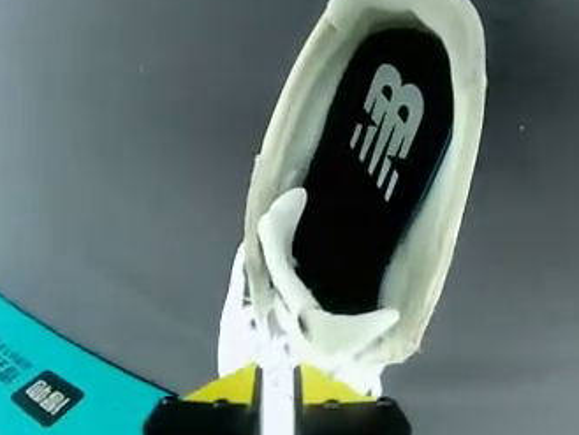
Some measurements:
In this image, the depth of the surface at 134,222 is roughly 0.270 meters.
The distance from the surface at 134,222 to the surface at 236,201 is 0.091 meters.
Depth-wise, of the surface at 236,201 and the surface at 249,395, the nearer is the surface at 249,395.
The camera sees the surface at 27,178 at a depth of 0.300 meters.
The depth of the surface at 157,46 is 0.230 meters.
